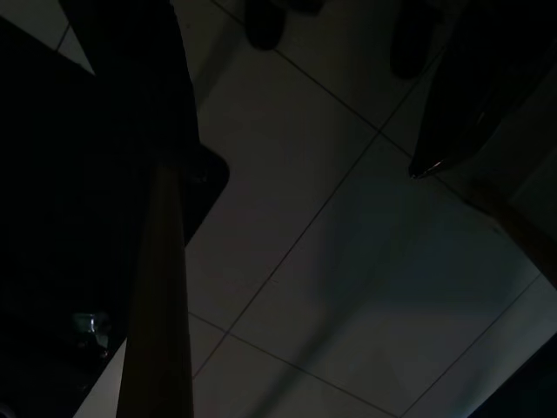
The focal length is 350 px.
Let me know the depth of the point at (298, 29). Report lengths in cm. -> The depth is 61.7 centimeters.
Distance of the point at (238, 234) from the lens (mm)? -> That's 769 millimeters.
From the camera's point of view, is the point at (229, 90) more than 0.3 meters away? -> Yes
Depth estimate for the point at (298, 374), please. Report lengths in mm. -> The point at (298, 374) sits about 912 millimeters away.
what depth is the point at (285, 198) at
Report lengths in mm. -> I'd estimate 740 millimeters.
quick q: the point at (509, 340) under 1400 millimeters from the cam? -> Yes
